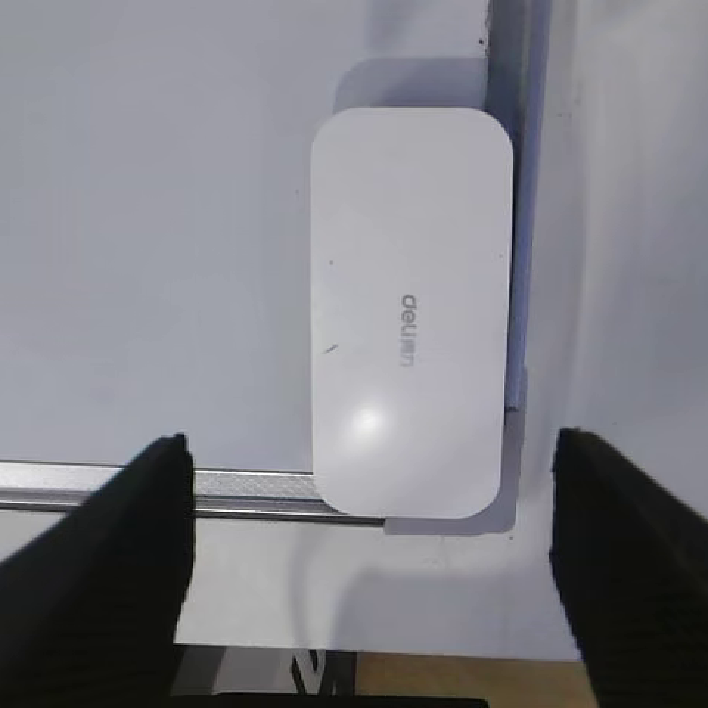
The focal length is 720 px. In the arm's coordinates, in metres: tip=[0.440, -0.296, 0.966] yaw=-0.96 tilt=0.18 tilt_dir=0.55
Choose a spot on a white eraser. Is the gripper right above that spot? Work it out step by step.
White eraser: at (410, 310)
Spot straight below the gripper: (358, 327)
Gap right in the picture ≈ 0.016 m
Gap up in the picture ≈ 0.005 m
Picture right, in the arm's axes = (cos(yaw), sin(yaw)) = (cos(-0.96), sin(-0.96)) = (0.574, -0.819)
Picture up, in the arm's axes = (-sin(yaw), cos(yaw)) = (0.819, 0.574)
Move = gap right × picture right + gap up × picture up = 0.016 × (0.574, -0.819) + 0.005 × (0.819, 0.574) = (0.013, -0.010) m
Target = tip + move = (0.440, -0.296) + (0.013, -0.010) = (0.453, -0.306) m
Distance to move = √(0.013² + (-0.010)²) = 0.016 m
Lined up (within 0.02 m)? 0.016 < 0.02, so yes
